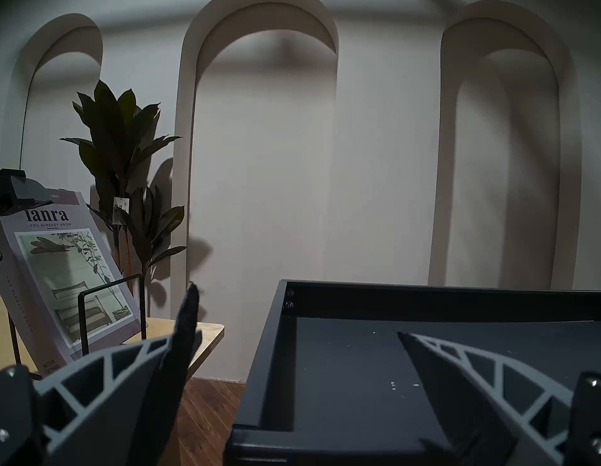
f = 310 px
In three-dimensional space, how far apart are the spot at pixel (38, 347) and the spot at pixel (507, 76)?
Answer:
About 7.1 ft apart.
Estimate how far from the lens the spot at pixel (291, 113) is.
Answer:
Around 5.4 ft.
how far is it the spot at pixel (338, 153) to the spot at pixel (137, 249)
Answer:
~3.5 ft
how much farther is the spot at pixel (137, 249) compared to the spot at pixel (38, 347)
Answer:
3.8 ft, approximately.
